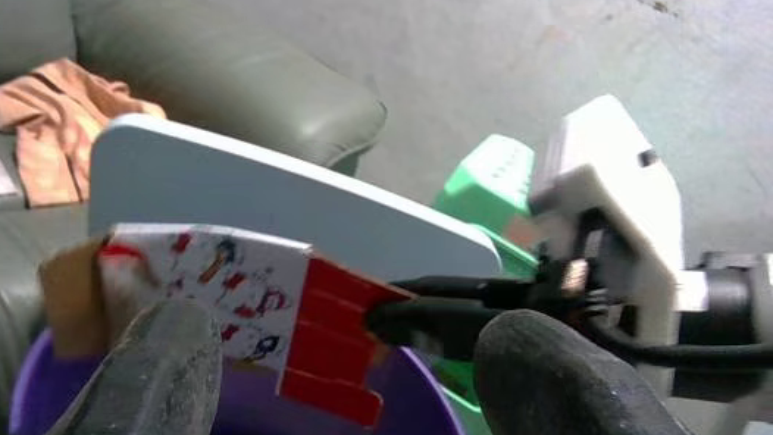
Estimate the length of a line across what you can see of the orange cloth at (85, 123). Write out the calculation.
Physical size ≈ 18.7 cm
Endpoints: (17, 152), (140, 100)
Apparent size = √((140 − 17)² + (152 − 100)²) = 134 px
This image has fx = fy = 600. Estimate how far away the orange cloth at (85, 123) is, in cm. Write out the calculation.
Distance = focal length × physical size ÷ apparent size = 600 × 18.7 ÷ 134 = 83.7 cm
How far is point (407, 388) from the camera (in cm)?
45.9
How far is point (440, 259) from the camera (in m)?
0.54
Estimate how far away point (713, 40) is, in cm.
87.9
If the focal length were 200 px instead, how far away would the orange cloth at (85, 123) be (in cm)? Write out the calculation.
Distance = focal length × physical size ÷ apparent size = 200 × 18.7 ÷ 134 = 27.9 cm
